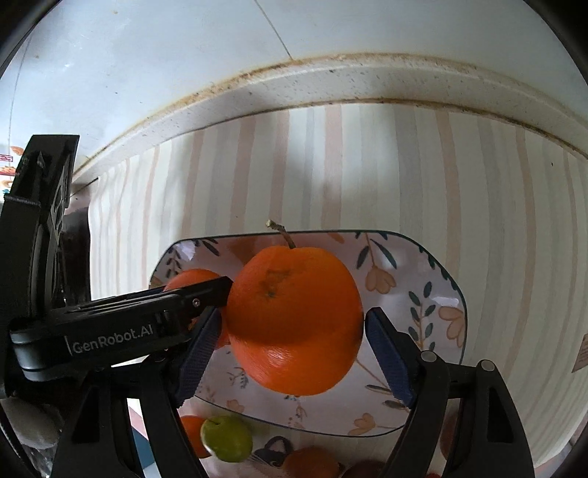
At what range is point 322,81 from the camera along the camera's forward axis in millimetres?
138

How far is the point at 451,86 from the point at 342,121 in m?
0.099

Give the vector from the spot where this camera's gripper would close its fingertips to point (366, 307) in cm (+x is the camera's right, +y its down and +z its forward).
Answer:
(5.0, 0.4, 1.9)

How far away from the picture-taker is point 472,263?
0.129m

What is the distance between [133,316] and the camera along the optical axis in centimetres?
6.7

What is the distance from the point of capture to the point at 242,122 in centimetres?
19.2

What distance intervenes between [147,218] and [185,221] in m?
0.074

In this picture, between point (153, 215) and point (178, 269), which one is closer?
point (178, 269)

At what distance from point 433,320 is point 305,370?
0.095 metres

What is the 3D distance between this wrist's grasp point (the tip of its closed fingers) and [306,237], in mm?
47

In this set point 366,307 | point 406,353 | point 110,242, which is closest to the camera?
point 406,353

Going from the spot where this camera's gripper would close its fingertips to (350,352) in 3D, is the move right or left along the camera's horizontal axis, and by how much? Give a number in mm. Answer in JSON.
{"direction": "right", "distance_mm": 25}

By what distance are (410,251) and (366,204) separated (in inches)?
2.00

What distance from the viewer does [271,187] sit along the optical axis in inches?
7.16

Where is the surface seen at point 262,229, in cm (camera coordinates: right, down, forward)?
(-2.5, -1.6, 18.4)

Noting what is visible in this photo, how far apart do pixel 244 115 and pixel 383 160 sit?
137mm

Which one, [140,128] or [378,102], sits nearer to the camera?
[378,102]

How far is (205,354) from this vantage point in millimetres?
83

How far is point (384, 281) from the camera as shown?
14.2cm

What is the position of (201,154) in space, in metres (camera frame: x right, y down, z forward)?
(-0.095, -0.099, 0.209)

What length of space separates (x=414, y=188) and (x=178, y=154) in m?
0.240

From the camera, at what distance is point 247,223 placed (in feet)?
0.619

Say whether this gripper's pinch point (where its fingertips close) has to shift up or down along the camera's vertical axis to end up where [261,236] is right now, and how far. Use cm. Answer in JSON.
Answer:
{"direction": "up", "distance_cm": 4.5}

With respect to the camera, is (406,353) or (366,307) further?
(366,307)

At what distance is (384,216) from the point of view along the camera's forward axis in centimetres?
15.2

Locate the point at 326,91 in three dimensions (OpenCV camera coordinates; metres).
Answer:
(0.028, -0.128, 0.151)

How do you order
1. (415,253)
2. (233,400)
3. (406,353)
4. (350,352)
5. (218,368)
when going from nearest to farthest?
(406,353) < (350,352) < (415,253) < (233,400) < (218,368)
